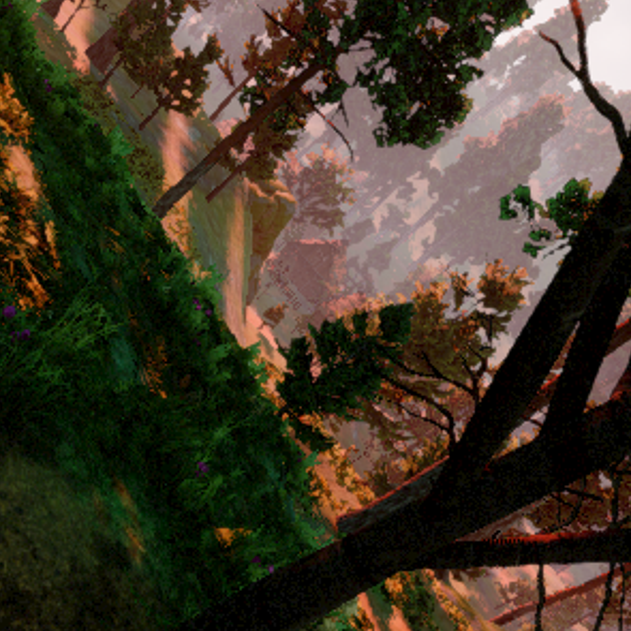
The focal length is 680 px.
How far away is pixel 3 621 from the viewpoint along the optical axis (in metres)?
1.93

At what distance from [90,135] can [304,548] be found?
4.72 meters

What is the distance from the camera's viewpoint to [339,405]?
67.1 feet

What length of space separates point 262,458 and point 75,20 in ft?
151

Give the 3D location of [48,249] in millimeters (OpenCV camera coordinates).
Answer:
(-1455, -360, 3577)

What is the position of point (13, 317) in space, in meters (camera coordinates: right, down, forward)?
(-1.21, 0.00, 2.58)

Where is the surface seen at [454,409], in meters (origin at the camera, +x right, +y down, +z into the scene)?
(13.81, 10.35, 75.79)

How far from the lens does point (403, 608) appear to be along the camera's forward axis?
20.0m

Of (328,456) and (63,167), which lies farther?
(328,456)

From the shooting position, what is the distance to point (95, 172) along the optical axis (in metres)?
5.70

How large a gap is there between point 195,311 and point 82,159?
1585 mm

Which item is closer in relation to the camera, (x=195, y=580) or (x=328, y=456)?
(x=195, y=580)

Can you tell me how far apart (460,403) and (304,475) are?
70.3 meters

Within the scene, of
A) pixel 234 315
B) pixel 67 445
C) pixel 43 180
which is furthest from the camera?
pixel 234 315

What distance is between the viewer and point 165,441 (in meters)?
3.76

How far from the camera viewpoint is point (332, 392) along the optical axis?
1932 centimetres

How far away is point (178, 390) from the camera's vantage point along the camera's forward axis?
5.47 metres

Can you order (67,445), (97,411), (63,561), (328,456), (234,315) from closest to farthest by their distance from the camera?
(63,561) < (67,445) < (97,411) < (328,456) < (234,315)

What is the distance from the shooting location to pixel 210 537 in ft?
12.4

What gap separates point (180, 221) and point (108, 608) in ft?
121

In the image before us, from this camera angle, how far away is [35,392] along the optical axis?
2.56m

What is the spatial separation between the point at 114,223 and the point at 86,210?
56 centimetres

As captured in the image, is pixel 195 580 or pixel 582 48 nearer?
pixel 582 48
